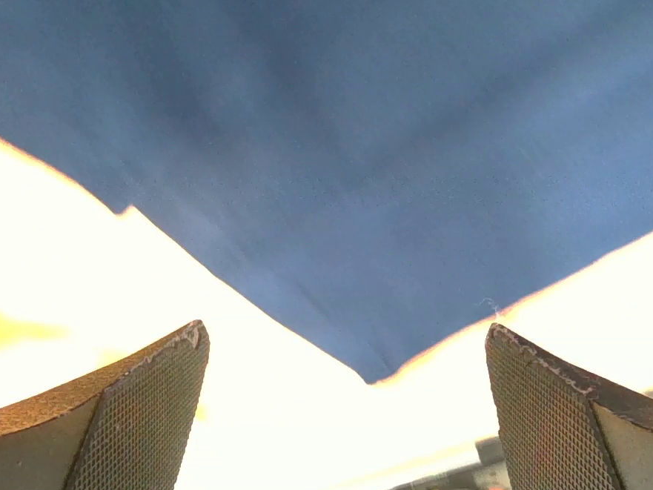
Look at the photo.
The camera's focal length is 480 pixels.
Question: In which direction and by how much should the end effector translate sideways to align with the navy cloth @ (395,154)?
Answer: right 20 millimeters

Question: How far forward along the approach axis does the navy cloth sit relative to the gripper's fingertips?
1) 51 millimeters
2) 30 millimeters
3) 86 millimeters
Answer: 3

